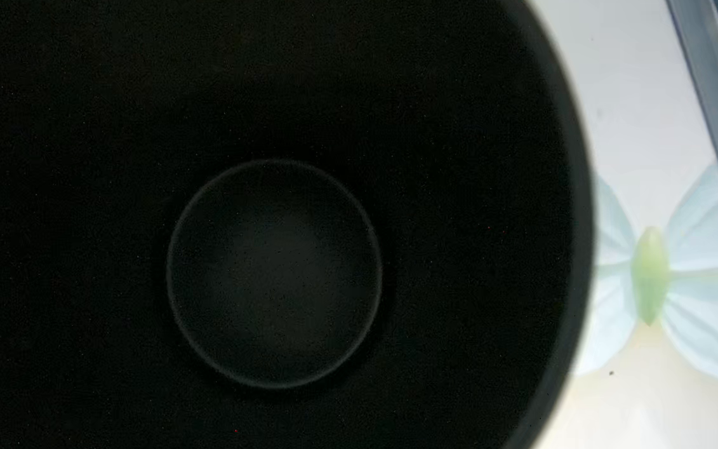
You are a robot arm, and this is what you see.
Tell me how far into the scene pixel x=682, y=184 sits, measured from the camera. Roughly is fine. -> That's 18 cm.
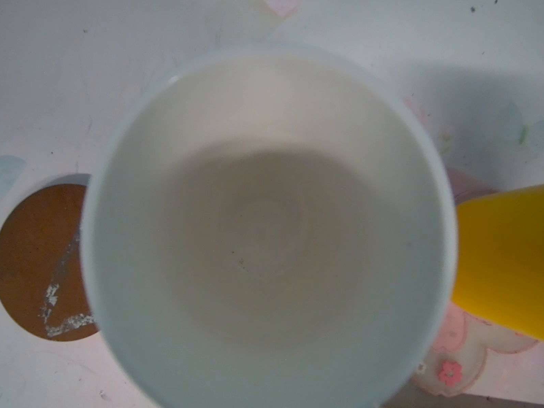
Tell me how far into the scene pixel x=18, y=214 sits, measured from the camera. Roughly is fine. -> That's 17 cm.
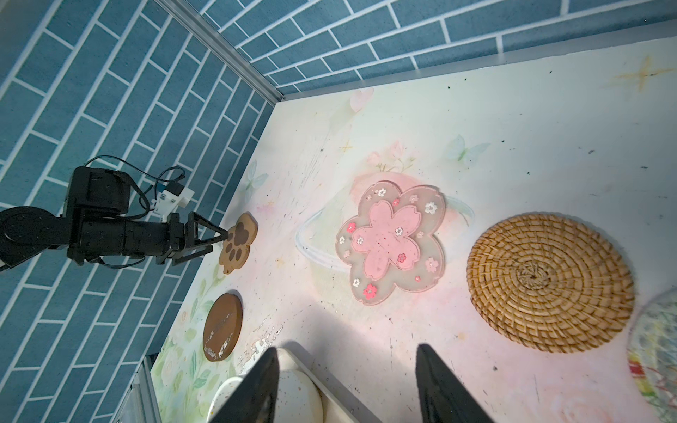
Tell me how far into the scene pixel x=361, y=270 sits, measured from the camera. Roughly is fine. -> That's 31 cm.
